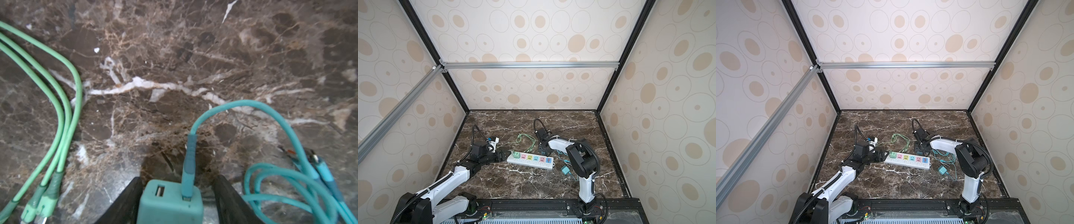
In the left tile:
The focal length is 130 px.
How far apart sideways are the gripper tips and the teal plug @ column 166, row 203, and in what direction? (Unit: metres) 0.007 m to the left
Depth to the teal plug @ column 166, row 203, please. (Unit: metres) about 0.072 m
